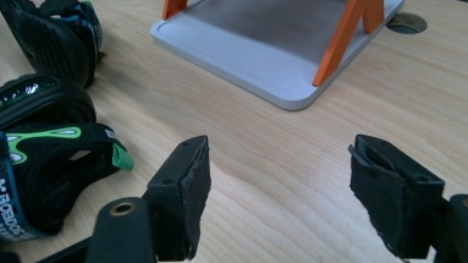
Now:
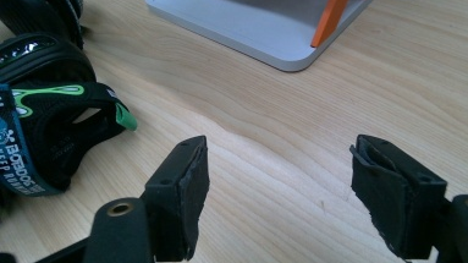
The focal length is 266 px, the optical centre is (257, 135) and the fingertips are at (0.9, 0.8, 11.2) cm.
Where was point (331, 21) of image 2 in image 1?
[334, 59]
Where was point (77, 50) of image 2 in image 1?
[78, 89]
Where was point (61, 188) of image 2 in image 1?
[52, 233]
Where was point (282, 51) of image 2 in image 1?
[284, 90]
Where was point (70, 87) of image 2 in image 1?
[67, 130]
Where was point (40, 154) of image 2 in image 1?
[32, 202]
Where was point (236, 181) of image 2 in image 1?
[232, 229]
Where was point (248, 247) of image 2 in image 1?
out of view
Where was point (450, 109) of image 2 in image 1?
[455, 156]
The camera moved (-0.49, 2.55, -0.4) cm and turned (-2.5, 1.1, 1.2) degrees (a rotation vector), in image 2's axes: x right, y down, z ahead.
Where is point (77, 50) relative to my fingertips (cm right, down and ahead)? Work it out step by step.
In image 1: (78, 89)
Lens distortion: small
With the camera's turn undone = (78, 89) rotated by (2.5, -1.1, -1.2) degrees = (68, 80)
Shift in y = 80 - 50 = 30 px
Pixels from centre = 80 - 135 = -55 px
Depth = (focal length × move down - pixels from centre × move ahead) / shift = (266 × 2.55 - (-55) × (-0.4)) / 30 = (678.3 - 22) / 30 = 656.3 / 30 = 21.9 cm
Right of the camera ≈ -15.0 cm
Down from the camera ≈ -7.0 cm
From the fingertips = (right, down, depth) - fingertips = (-15.0, -7.0, 21.9) - (0.9, 0.8, 11.2) = (-15.9, -7.8, 10.7) cm
Between the fingers? no
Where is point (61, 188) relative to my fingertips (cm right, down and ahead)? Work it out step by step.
In image 1: (52, 233)
Lens distortion: small
With the camera's turn undone = (52, 233) rotated by (2.5, -1.1, -1.2) degrees = (49, 226)
Shift in y = 226 - 188 = 38 px
Pixels from centre = 226 - 135 = 91 px
Depth = (focal length × move down - pixels from centre × move ahead) / shift = (266 × 2.55 - 91 × (-0.4)) / 38 = (678.3 - (-36.4)) / 38 = 714.7 / 38 = 18.8 cm
Right of the camera ≈ -14.0 cm
Down from the camera ≈ 3.8 cm
From the fingertips = (right, down, depth) - fingertips = (-14.0, 3.8, 18.8) - (0.9, 0.8, 11.2) = (-14.9, 3.0, 7.6) cm
Between the fingers? no
